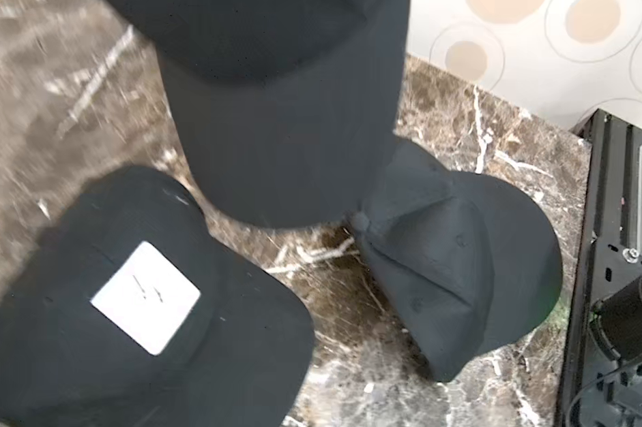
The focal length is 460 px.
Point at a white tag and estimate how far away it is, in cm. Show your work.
Pixel: (148, 298)
Opposite edges: (117, 271), (180, 325)
Size in pixels = √((180 − 117)² + (325 − 271)²) = 83 px
True size ≈ 5.0 cm
Depth = focal length × true size / size in pixels = 460 × 5.0 / 83 = 27.7 cm
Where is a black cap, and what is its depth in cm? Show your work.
Pixel: (144, 360)
Opposite edges: (24, 268), (279, 425)
Size in pixels = √((279 − 24)² + (425 − 268)²) = 299 px
True size ≈ 18.4 cm
Depth = focal length × true size / size in pixels = 460 × 18.4 / 299 = 28.3 cm
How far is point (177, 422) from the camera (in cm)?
29.9
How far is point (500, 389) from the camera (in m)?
0.370
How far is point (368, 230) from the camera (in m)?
0.341
